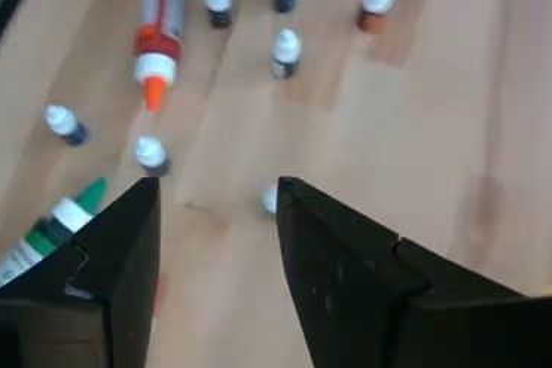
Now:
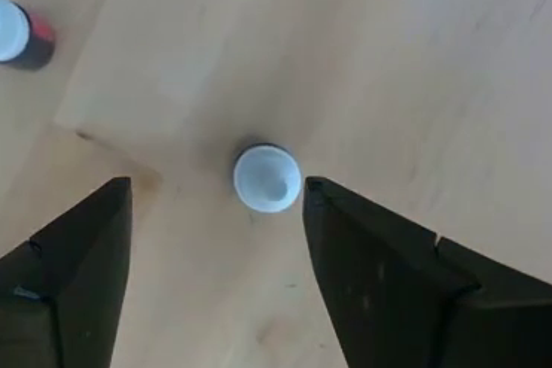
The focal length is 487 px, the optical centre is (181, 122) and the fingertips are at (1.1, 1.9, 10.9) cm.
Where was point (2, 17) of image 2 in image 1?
[157, 144]
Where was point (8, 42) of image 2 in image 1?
[157, 157]
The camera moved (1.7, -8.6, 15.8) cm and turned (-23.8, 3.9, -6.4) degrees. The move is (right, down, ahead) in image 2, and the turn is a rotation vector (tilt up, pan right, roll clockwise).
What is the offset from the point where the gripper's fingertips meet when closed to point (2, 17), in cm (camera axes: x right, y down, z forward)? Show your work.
In image 1: (157, 144)
Lens distortion: small
Corrected for the turn = (157, 144) rotated by (23.8, -3.9, 6.4) degrees = (130, -72)
Parallax in x = 130 - 2 = 128 px
Pixels from centre = 130 - 181 = -51 px
Depth = (focal length × move right - pixels from centre × move ahead) / parallax = (487 × 1.7 - (-51) × 15.8) / 128 = (827.9 - (-805.8)) / 128 = 1633.7 / 128 = 12.8 cm
Right of the camera = (x - centre x) × depth / focal length = (2 - 181) × 12.8 / 487 = -4.7 cm
Down from the camera = (y - centre y) × depth / focal length = (17 - 122) × 12.8 / 487 = -2.8 cm
From the fingertips = (right, down, depth) - fingertips = (-4.7, -2.8, 12.8) - (1.1, 1.9, 10.9) = (-5.8, -4.7, 1.9) cm
Would closing now pinch that exact spot? no
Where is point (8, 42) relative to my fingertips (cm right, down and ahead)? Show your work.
In image 1: (157, 157)
Lens distortion: small
Corrected for the turn = (157, 157) rotated by (23.8, -3.9, 6.4) degrees = (129, -58)
Parallax in x = 129 - 8 = 121 px
Pixels from centre = 129 - 181 = -52 px
Depth = (focal length × move right - pixels from centre × move ahead) / parallax = (487 × 1.7 - (-52) × 15.8) / 121 = (827.9 - (-821.6)) / 121 = 1649.5 / 121 = 13.6 cm
Right of the camera = (x - centre x) × depth / focal length = (8 - 181) × 13.6 / 487 = -4.8 cm
Down from the camera = (y - centre y) × depth / focal length = (42 - 122) × 13.6 / 487 = -2.2 cm
From the fingertips = (right, down, depth) - fingertips = (-4.8, -2.2, 13.6) - (1.1, 1.9, 10.9) = (-5.9, -4.1, 2.7) cm
Would closing now pinch that exact spot? no
